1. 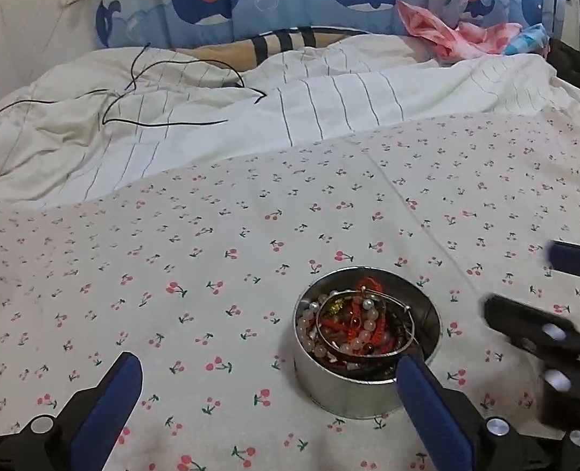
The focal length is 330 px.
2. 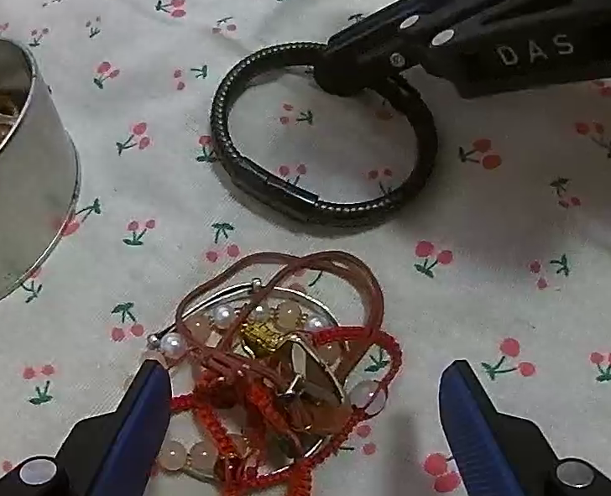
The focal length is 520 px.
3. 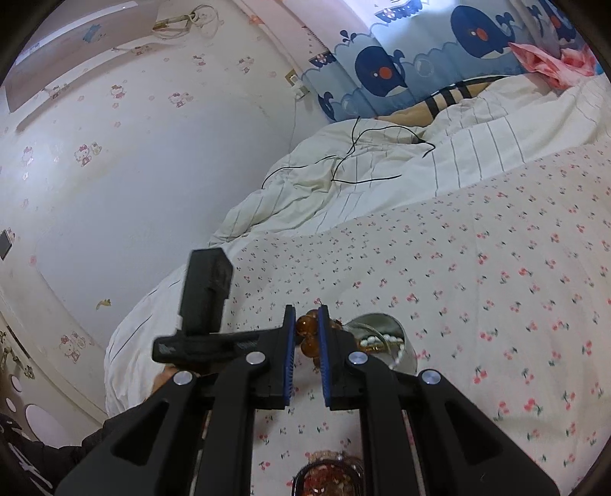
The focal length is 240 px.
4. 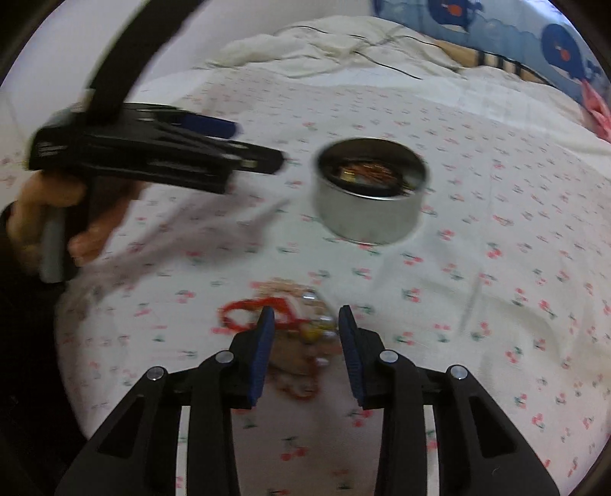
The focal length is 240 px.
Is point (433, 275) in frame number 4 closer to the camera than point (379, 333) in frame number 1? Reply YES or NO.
YES.
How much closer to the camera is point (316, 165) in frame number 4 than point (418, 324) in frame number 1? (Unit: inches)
1.1
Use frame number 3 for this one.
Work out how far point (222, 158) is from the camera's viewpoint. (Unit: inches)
37.4
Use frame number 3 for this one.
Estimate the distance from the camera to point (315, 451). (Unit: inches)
7.3
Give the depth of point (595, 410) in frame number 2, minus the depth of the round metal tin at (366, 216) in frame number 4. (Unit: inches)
-1.2
